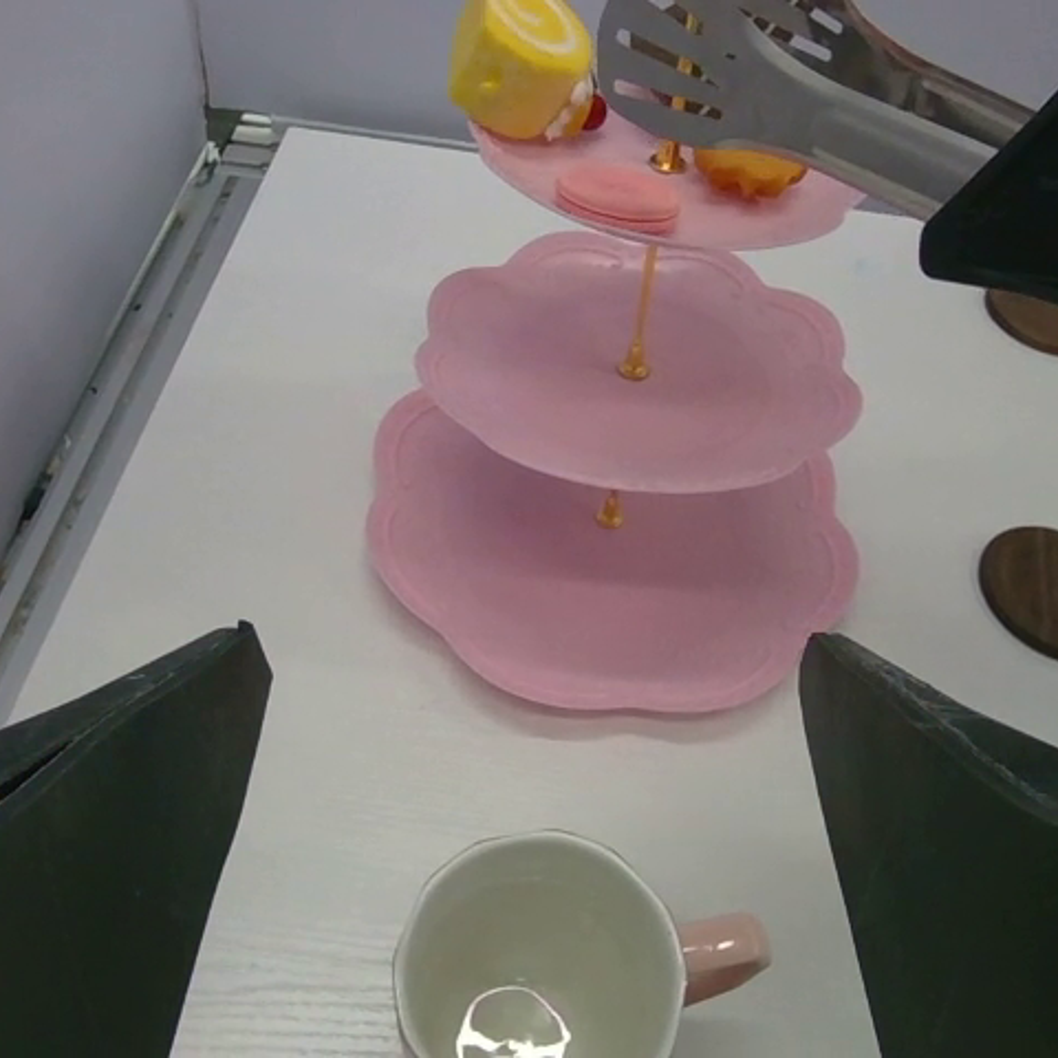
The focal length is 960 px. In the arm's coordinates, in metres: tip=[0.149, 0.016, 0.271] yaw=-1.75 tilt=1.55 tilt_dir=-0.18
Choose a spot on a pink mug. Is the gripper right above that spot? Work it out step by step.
Pink mug: at (549, 959)
Going straight down, the gripper lands at: (483, 985)
Offset right in the picture ~ 0.022 m
Offset up in the picture ~ 0.009 m
Picture right, in the arm's axes = (cos(yaw), sin(yaw)) = (cos(-1.75), sin(-1.75)) = (-0.178, -0.984)
Picture up, in the arm's axes = (-sin(yaw), cos(yaw)) = (0.984, -0.178)
Move = offset right * picture right + offset up * picture up = 0.022 * (-0.178, -0.984) + 0.009 * (0.984, -0.178) = (0.005, -0.023) m
New position = tip + move = (0.149, 0.016) + (0.005, -0.023) = (0.154, -0.007) m
Length of the move = sqrt(0.005**2 + (-0.023)**2) = 0.024 m
Lined up (within 0.02 m)? 0.024 >= 0.02, so no
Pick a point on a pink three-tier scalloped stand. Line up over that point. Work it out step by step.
Pink three-tier scalloped stand: at (640, 607)
Going straight down, the gripper lands at: (483, 985)
Offset right in the picture ~ 0.068 m
Offset up in the picture ~ 0.192 m
Picture right, in the arm's axes = (cos(yaw), sin(yaw)) = (cos(-1.75), sin(-1.75)) = (-0.178, -0.984)
Picture up, in the arm's axes = (-sin(yaw), cos(yaw)) = (0.984, -0.178)
Move = offset right * picture right + offset up * picture up = 0.068 * (-0.178, -0.984) + 0.192 * (0.984, -0.178) = (0.177, -0.101) m
New position = tip + move = (0.149, 0.016) + (0.177, -0.101) = (0.326, -0.085) m
Length of the move = sqrt(0.177**2 + (-0.101)**2) = 0.204 m
Lined up to begin with (within 0.02 m)? 0.204 >= 0.02, so no
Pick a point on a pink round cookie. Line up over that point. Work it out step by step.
Pink round cookie: at (609, 192)
Going straight down, the gripper lands at: (483, 985)
Offset right in the picture ~ 0.023 m
Offset up in the picture ~ 0.224 m
Picture right, in the arm's axes = (cos(yaw), sin(yaw)) = (cos(-1.75), sin(-1.75)) = (-0.178, -0.984)
Picture up, in the arm's axes = (-sin(yaw), cos(yaw)) = (0.984, -0.178)
Move = offset right * picture right + offset up * picture up = 0.023 * (-0.178, -0.984) + 0.224 * (0.984, -0.178) = (0.216, -0.063) m
New position = tip + move = (0.149, 0.016) + (0.216, -0.063) = (0.365, -0.047) m
Length of the move = sqrt(0.216**2 + (-0.063)**2) = 0.225 m
Lined up to begin with (within 0.02 m)? 0.225 >= 0.02, so no
